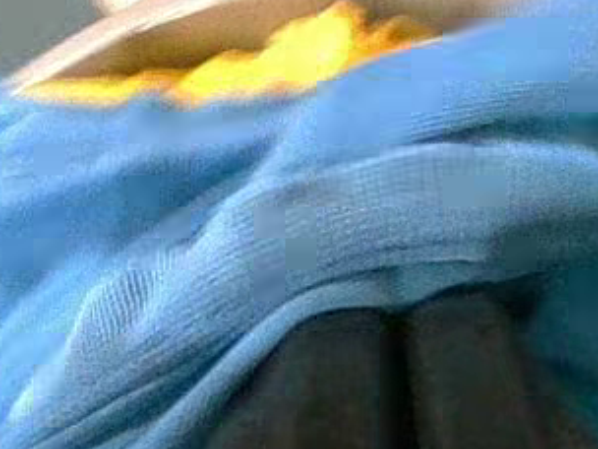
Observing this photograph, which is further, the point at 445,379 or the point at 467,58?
the point at 467,58

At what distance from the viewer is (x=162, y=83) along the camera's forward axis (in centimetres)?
22.6

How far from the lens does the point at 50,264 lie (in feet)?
0.413

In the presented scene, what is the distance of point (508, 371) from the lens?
0.227 ft

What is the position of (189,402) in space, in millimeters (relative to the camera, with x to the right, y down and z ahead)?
(-11, 18, 81)

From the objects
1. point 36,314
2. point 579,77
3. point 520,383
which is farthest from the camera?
point 36,314

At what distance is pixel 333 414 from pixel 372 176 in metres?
0.028

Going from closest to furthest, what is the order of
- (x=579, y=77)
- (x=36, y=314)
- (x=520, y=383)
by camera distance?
1. (x=520, y=383)
2. (x=579, y=77)
3. (x=36, y=314)

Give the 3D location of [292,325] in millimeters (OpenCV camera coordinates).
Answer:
(-1, 10, 79)

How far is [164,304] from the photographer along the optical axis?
0.086m

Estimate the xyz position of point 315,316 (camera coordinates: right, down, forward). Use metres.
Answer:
(0.002, 0.009, 0.080)

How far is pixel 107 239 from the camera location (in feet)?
0.410

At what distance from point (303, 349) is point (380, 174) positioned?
0.84 inches

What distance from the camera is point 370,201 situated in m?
0.083

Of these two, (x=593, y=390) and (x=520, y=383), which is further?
(x=593, y=390)

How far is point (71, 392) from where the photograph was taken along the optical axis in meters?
0.088

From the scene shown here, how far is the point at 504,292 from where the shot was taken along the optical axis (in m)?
0.087

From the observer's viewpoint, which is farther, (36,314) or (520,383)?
(36,314)

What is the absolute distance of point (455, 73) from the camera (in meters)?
0.092

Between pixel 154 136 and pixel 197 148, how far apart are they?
1.0cm
